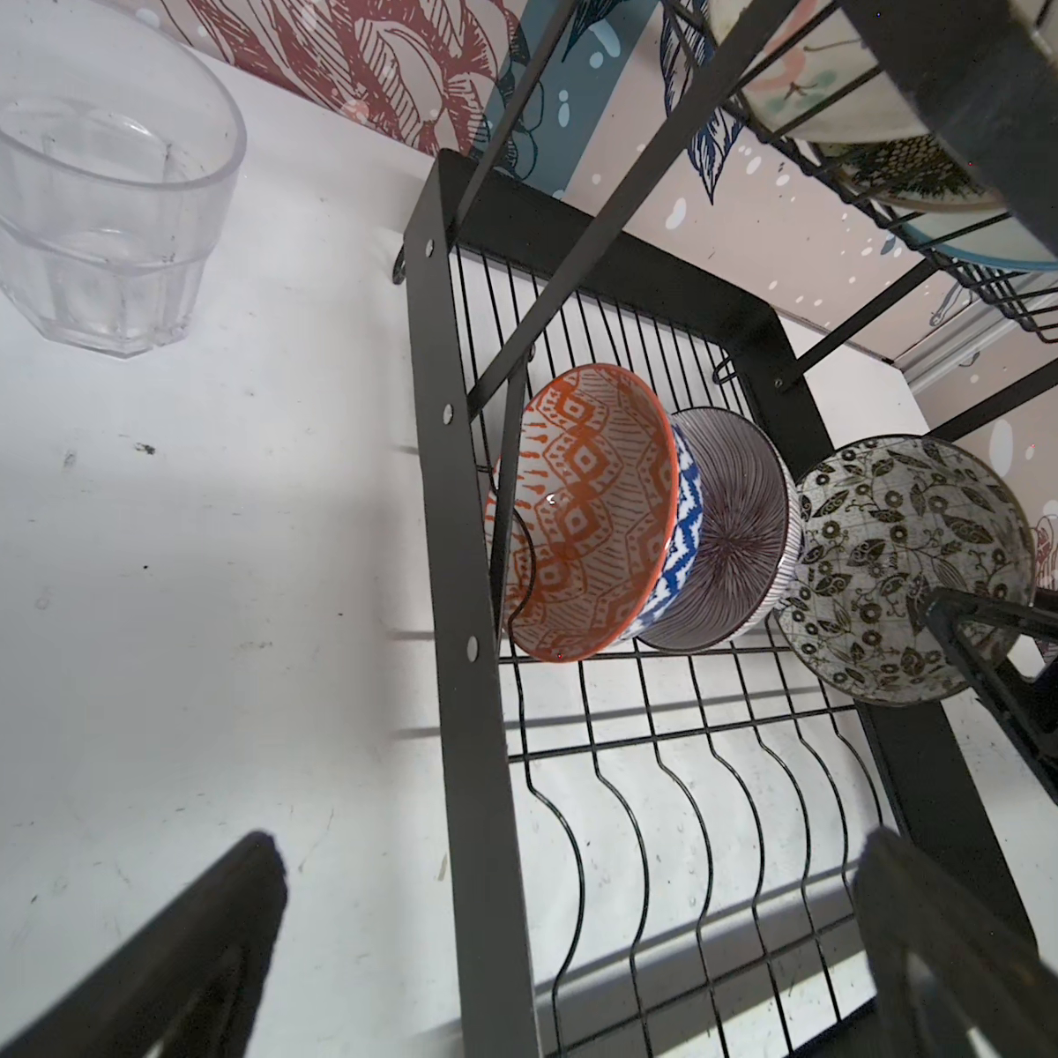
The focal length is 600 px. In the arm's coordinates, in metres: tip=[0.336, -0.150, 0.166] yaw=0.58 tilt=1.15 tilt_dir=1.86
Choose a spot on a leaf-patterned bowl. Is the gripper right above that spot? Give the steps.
Leaf-patterned bowl: pixel (913, 516)
Spot straight below the gripper: (319, 912)
Gap right in the image ~ 0.231 m
Gap up in the image ~ 0.159 m
Image right, in the arm's axes = (cos(yaw), sin(yaw)) = (cos(0.58), sin(0.58)) = (0.836, 0.548)
Image up, in the arm's axes = (-sin(yaw), cos(yaw)) = (-0.548, 0.836)
Move = gap right * image right + gap up * image up = 0.231 * (0.836, 0.548) + 0.159 * (-0.548, 0.836) = (0.106, 0.260) m
Target = tip + move = (0.336, -0.150) + (0.106, 0.260) = (0.442, 0.110) m
Distance to move = sqrt(0.106**2 + 0.260**2) = 0.281 m
Lined up (within 0.02 m)? 0.281 >= 0.02, so no
